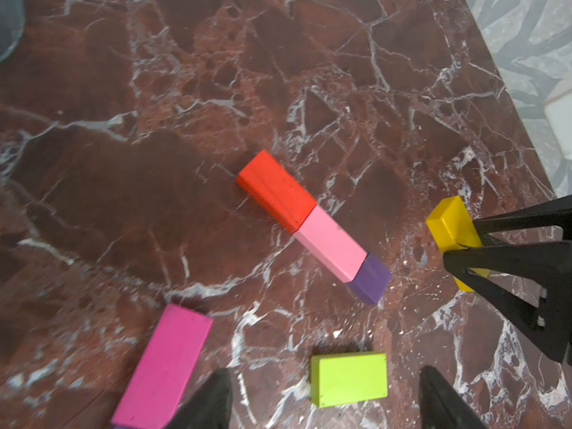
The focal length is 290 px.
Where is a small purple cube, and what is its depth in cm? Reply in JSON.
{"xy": [371, 281], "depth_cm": 24.6}
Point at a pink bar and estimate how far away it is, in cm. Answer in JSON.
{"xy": [150, 401], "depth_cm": 16.0}
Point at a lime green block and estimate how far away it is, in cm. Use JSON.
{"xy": [348, 376], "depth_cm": 21.7}
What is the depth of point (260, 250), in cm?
22.3
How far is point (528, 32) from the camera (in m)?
0.512
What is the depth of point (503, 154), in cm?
42.7
